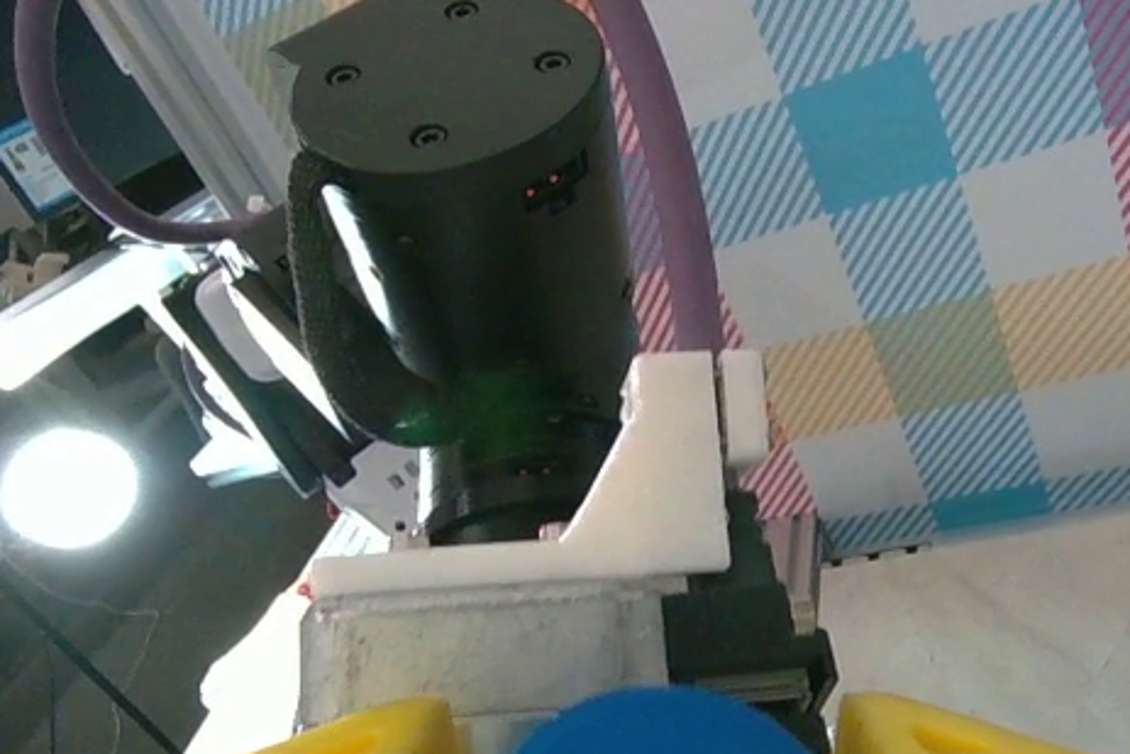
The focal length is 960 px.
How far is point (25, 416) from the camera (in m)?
3.045
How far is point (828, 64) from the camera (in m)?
0.583
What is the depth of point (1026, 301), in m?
0.645
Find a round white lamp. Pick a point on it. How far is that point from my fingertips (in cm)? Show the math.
Where the fingertips would meet: at (643, 745), depth ≈ 9.3 cm
Round white lamp: at (71, 484), depth ≈ 113.9 cm
Forward = object depth - fingertip depth = 113.9 - 9.3 = 104.6 cm
Right of the fingertips ≈ -66.6 cm
Down from the fingertips ≈ 8.5 cm
Straight-line distance = √(forward² + right² + down²) = √(104.6² + (-66.6)² + 8.5²) = 124.3 cm
